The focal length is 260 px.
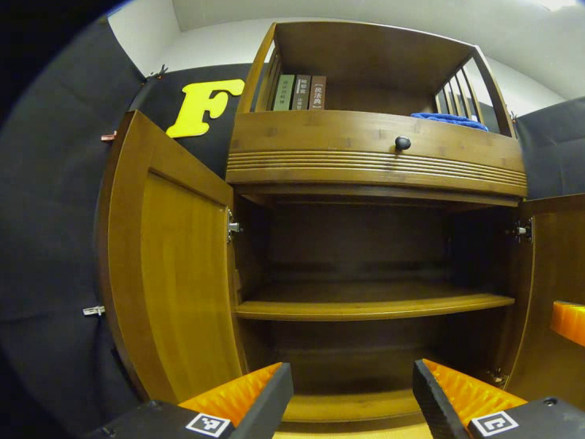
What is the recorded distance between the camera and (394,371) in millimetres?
546

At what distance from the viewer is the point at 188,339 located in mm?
201

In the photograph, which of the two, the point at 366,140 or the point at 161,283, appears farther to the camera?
the point at 366,140

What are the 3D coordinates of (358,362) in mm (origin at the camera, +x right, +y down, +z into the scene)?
(178, 490, 635)

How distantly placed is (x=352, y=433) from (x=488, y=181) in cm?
67.7

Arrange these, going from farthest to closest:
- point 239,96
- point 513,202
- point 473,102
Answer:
point 239,96
point 473,102
point 513,202

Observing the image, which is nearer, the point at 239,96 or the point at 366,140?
the point at 366,140

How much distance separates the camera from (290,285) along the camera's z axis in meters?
0.647

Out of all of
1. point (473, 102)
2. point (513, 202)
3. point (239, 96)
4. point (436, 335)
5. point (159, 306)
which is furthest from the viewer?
point (239, 96)

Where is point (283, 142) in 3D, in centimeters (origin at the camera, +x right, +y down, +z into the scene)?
(-1.9, -14.4, 40.5)

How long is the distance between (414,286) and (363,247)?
21.0 centimetres

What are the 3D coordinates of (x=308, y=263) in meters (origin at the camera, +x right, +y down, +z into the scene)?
(0.044, 0.143, 0.723)

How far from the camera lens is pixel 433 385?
0.086 metres

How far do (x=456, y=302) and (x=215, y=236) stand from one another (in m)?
0.432

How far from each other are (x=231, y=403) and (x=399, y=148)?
0.418 m

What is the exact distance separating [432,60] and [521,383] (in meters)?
1.023

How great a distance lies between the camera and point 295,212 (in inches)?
29.30

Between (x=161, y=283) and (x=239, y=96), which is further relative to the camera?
(x=239, y=96)

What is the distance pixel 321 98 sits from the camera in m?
0.655

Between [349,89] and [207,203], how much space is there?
2.589 ft

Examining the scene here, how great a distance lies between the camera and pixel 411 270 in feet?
2.276

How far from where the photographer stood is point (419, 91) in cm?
76.9

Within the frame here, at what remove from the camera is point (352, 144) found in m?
0.392
